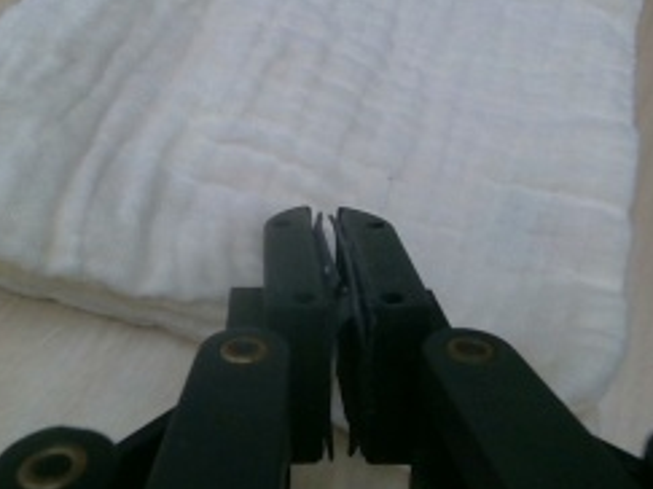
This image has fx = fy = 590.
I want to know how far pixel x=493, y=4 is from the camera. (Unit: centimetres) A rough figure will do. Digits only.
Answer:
16
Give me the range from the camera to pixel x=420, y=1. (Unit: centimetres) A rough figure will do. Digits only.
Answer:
16
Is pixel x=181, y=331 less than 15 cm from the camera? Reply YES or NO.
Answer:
YES
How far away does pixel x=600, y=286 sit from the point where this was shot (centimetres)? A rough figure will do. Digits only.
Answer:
13
